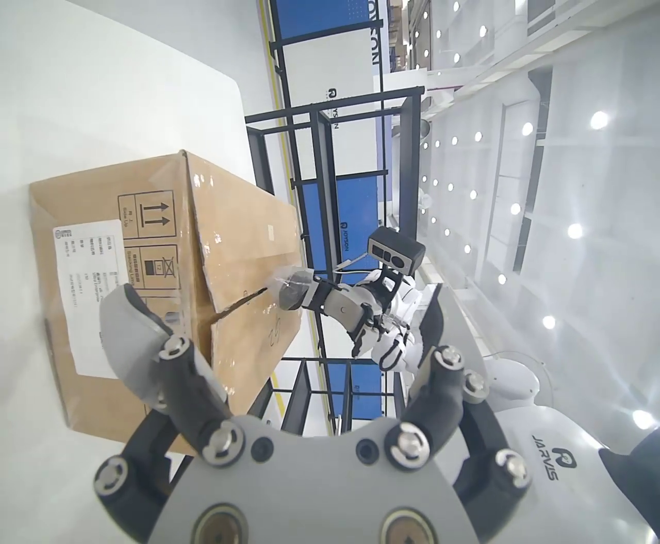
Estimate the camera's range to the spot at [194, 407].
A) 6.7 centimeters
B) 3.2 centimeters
A
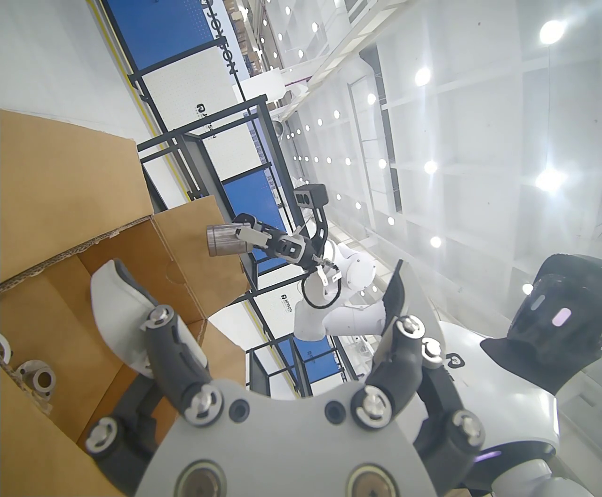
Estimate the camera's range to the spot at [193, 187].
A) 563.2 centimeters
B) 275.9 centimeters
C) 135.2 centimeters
B
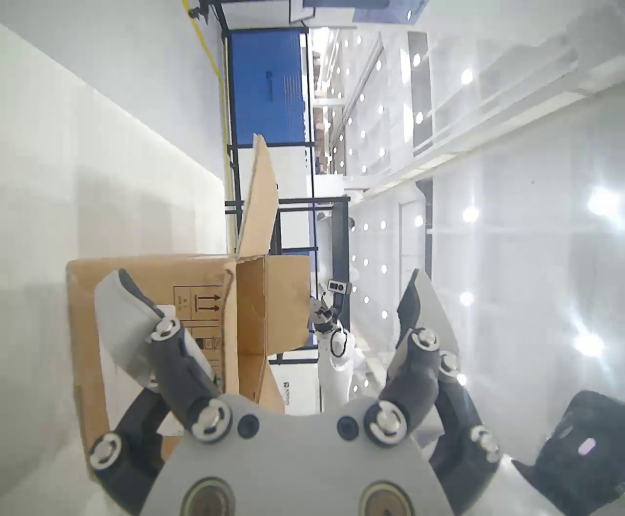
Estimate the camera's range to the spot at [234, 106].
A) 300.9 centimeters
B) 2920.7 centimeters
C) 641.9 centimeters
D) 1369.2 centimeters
A
